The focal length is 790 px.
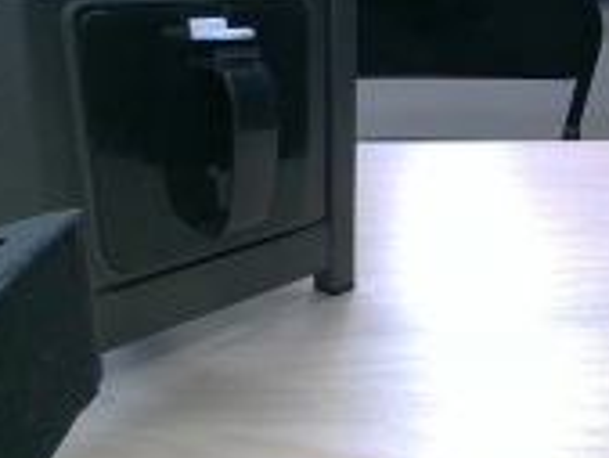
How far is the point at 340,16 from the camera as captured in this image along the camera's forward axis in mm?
205

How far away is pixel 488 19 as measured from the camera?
1033mm

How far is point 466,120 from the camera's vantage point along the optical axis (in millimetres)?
1380

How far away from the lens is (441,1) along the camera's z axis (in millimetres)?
1036

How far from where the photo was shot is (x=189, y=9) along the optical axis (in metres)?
0.174

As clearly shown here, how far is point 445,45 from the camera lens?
1062mm
